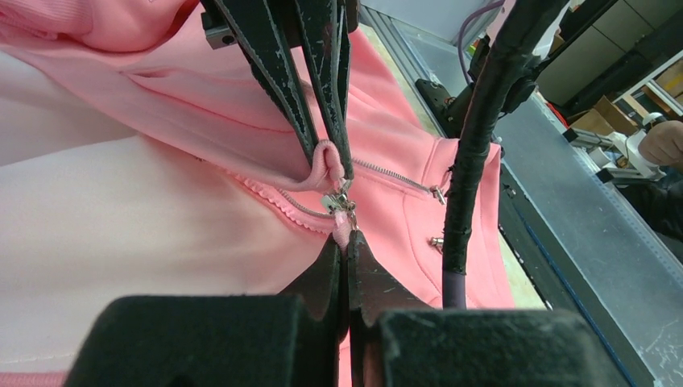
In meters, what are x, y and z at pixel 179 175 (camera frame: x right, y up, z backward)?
(-0.093, 0.010, -0.192)

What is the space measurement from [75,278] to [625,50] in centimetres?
514.8

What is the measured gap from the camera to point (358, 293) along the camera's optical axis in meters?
0.083

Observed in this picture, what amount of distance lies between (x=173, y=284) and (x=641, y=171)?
117.6 centimetres

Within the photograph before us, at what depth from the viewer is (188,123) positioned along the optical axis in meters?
0.196

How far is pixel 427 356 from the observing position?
0.031 metres

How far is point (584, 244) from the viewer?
54.2cm

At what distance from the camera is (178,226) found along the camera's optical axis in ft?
0.599

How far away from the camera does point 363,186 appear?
0.303 m

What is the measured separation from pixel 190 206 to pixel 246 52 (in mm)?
95

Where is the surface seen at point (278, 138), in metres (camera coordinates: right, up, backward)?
(-0.037, 0.030, -0.186)

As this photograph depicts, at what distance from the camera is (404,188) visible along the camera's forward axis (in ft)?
1.082

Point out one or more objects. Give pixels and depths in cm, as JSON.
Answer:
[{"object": "metal zipper slider", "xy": [338, 202], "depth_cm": 14.5}]

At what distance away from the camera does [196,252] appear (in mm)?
184

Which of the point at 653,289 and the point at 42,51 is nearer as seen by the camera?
the point at 42,51

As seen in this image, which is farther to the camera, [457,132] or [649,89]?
[649,89]

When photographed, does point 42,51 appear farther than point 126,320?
Yes

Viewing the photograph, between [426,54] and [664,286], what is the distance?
602 millimetres
